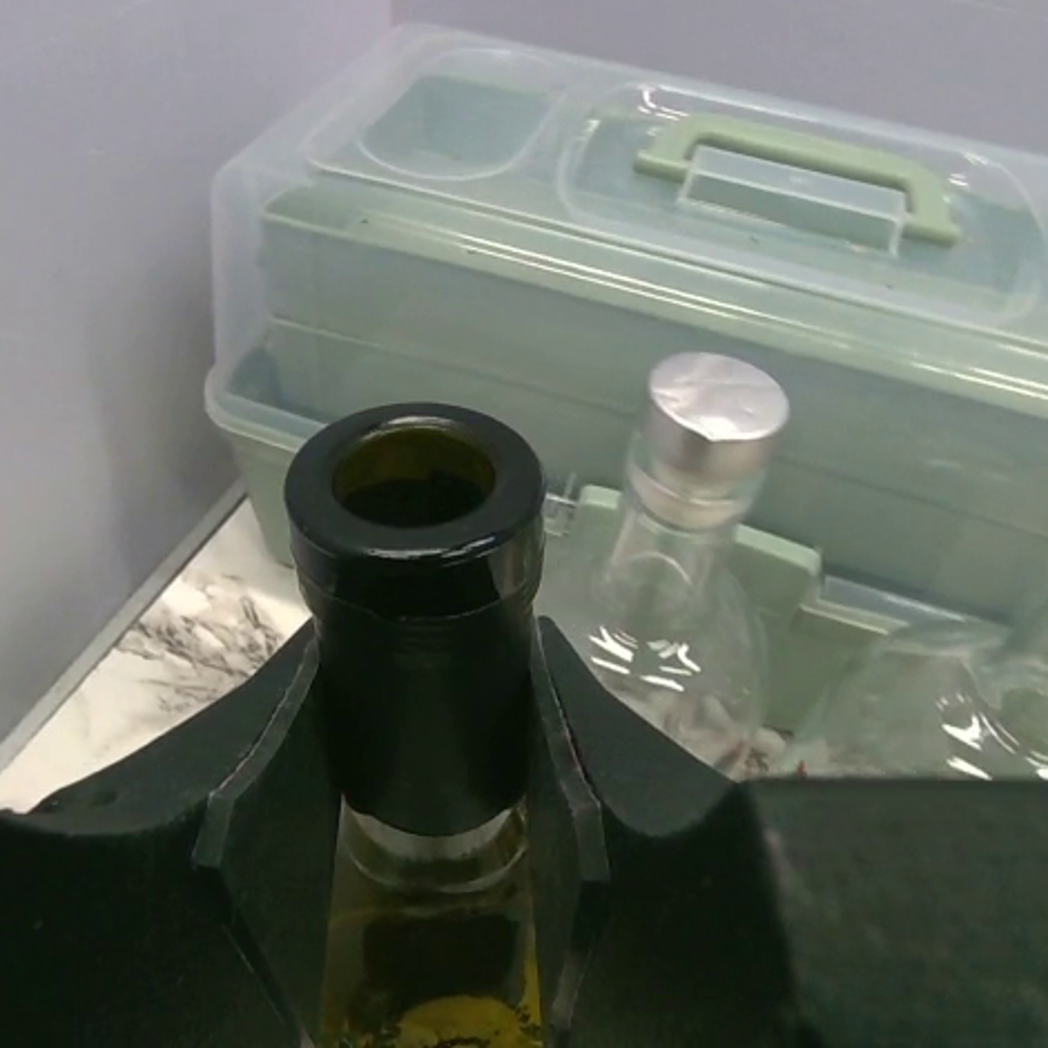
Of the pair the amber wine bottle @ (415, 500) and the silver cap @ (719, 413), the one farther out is the silver cap.
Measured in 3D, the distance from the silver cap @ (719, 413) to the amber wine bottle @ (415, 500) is 107 millimeters.
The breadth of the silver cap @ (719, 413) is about 29 millimeters.
